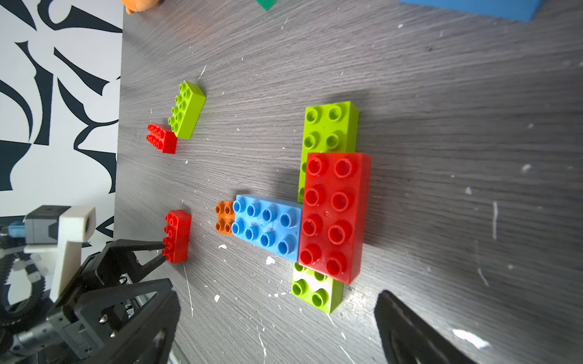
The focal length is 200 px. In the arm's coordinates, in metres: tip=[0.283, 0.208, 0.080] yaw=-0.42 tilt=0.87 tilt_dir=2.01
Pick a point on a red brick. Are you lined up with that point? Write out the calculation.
Red brick: pixel (335, 214)
Going straight down, the gripper lands at: (330, 273)
Offset right in the image ≈ 0.011 m
Offset up in the image ≈ 0.036 m
Image right, in the arm's axes = (cos(yaw), sin(yaw)) = (cos(-0.42), sin(-0.42)) = (0.913, -0.408)
Image up, in the arm's axes = (-sin(yaw), cos(yaw)) = (0.408, 0.913)
Move = offset right × image right + offset up × image up = 0.011 × (0.913, -0.408) + 0.036 × (0.408, 0.913) = (0.025, 0.028) m
Goal = tip + move = (0.283, 0.208) + (0.025, 0.028) = (0.308, 0.236) m
Length of the move = √(0.025² + 0.028²) = 0.038 m
Lined up (within 0.02 m)? 0.038 ≥ 0.02, so no
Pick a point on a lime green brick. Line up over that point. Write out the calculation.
Lime green brick: pixel (331, 126)
Going straight down, the gripper lands at: (330, 273)
Offset right in the image ≈ 0.002 m
Offset up in the image ≈ 0.086 m
Image right, in the arm's axes = (cos(yaw), sin(yaw)) = (cos(-0.42), sin(-0.42)) = (0.913, -0.408)
Image up, in the arm's axes = (-sin(yaw), cos(yaw)) = (0.408, 0.913)
Move = offset right × image right + offset up × image up = 0.002 × (0.913, -0.408) + 0.086 × (0.408, 0.913) = (0.037, 0.078) m
Goal = tip + move = (0.283, 0.208) + (0.037, 0.078) = (0.320, 0.286) m
Length of the move = √(0.037² + 0.078²) = 0.086 m
Already lined up (within 0.02 m)? 0.086 ≥ 0.02, so no
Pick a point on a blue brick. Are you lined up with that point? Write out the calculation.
Blue brick: pixel (267, 229)
Going straight down, the gripper lands at: (330, 273)
Offset right in the image ≈ -0.040 m
Offset up in the image ≈ 0.023 m
Image right, in the arm's axes = (cos(yaw), sin(yaw)) = (cos(-0.42), sin(-0.42)) = (0.913, -0.408)
Image up, in the arm's axes = (-sin(yaw), cos(yaw)) = (0.408, 0.913)
Move = offset right × image right + offset up × image up = -0.040 × (0.913, -0.408) + 0.023 × (0.408, 0.913) = (-0.027, 0.037) m
Goal = tip + move = (0.283, 0.208) + (-0.027, 0.037) = (0.256, 0.245) m
Length of the move = √((-0.027)² + 0.037²) = 0.046 m
Lined up (within 0.02 m)? 0.046 ≥ 0.02, so no
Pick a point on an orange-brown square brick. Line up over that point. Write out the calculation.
Orange-brown square brick: pixel (225, 222)
Going straight down, the gripper lands at: (330, 273)
Offset right in the image ≈ -0.116 m
Offset up in the image ≈ 0.020 m
Image right, in the arm's axes = (cos(yaw), sin(yaw)) = (cos(-0.42), sin(-0.42)) = (0.913, -0.408)
Image up, in the arm's axes = (-sin(yaw), cos(yaw)) = (0.408, 0.913)
Move = offset right × image right + offset up × image up = -0.116 × (0.913, -0.408) + 0.020 × (0.408, 0.913) = (-0.098, 0.066) m
Goal = tip + move = (0.283, 0.208) + (-0.098, 0.066) = (0.185, 0.274) m
Length of the move = √((-0.098)² + 0.066²) = 0.118 m
Already lined up (within 0.02 m)? 0.118 ≥ 0.02, so no
